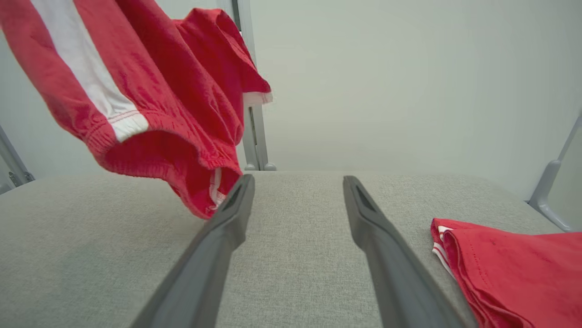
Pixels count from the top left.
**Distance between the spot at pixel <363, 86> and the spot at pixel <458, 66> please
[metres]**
0.252 m.

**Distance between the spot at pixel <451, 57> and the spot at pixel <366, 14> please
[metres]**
0.255 m.

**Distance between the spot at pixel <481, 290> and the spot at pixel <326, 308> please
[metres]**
0.136 m.

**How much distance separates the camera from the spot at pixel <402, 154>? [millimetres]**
713 mm.

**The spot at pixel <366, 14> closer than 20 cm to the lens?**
No.

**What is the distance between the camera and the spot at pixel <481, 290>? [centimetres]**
18.8 cm.

